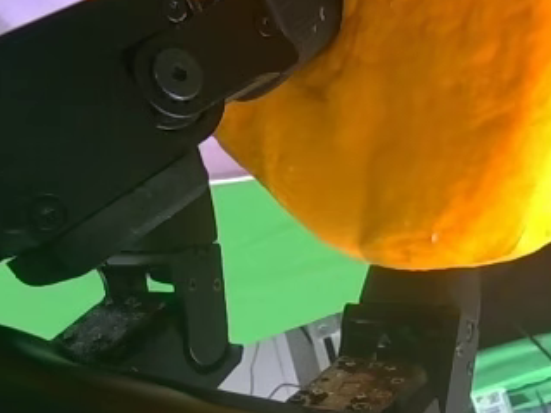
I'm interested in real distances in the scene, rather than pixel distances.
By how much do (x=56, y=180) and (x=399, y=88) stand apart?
2.10 inches

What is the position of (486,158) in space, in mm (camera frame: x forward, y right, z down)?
(101, 32, -7)

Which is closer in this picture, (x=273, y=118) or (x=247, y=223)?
(x=273, y=118)

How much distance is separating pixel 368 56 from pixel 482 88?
1.8 cm

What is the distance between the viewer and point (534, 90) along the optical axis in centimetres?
9.4

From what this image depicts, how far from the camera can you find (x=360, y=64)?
0.102 m

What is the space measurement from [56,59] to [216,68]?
0.059ft

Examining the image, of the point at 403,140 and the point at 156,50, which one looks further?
the point at 403,140

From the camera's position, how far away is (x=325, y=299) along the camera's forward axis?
1.712ft

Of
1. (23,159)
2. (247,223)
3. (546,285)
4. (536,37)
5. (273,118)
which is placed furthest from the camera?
(546,285)

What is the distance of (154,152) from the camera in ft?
0.259

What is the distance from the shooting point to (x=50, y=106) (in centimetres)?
7.2

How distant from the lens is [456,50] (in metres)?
0.098

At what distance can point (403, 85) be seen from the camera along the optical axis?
0.335 ft

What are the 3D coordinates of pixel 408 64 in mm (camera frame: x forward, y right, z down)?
(102, 20, -21)

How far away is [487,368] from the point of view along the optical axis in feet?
2.644

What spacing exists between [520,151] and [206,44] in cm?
5.0

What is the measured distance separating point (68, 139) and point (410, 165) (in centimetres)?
5.3

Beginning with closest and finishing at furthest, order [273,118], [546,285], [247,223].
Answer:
[273,118] < [247,223] < [546,285]

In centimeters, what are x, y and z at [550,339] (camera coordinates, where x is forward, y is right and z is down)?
(78.1, 33.7, 16.3)

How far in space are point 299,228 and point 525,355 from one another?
530 millimetres

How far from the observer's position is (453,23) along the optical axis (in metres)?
0.098

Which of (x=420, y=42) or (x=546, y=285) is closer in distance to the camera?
(x=420, y=42)
